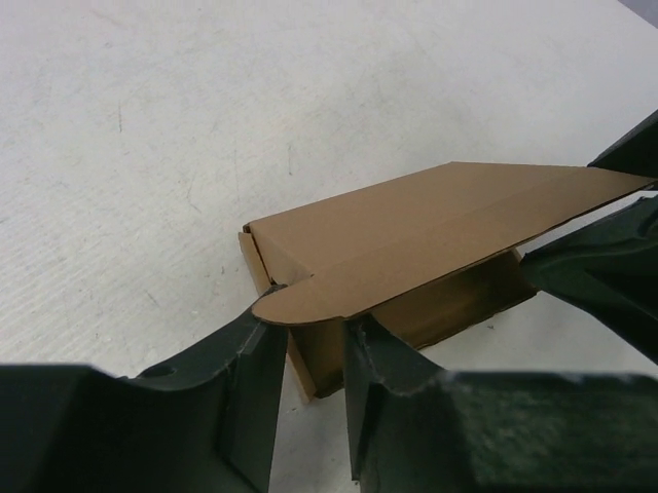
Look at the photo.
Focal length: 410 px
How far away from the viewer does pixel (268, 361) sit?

The camera is separated from pixel (268, 361) by 10.7 cm.

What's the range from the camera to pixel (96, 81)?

The camera depth at pixel (96, 81) is 23.6 cm.

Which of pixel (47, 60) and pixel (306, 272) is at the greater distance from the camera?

In terms of distance to the camera, between pixel (47, 60) and pixel (306, 272) the larger belongs to pixel (47, 60).

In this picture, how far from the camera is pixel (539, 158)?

Seen from the camera, pixel (539, 158) lies at a depth of 28.0 cm.

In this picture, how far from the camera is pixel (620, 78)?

From the look of it, pixel (620, 78) is 33.8 cm from the camera.

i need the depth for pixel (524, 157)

The z-distance from the camera to pixel (524, 157) is 27.8 cm.

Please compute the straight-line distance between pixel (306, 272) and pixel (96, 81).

From pixel (306, 272) to pixel (96, 81) it is 19.8 cm.

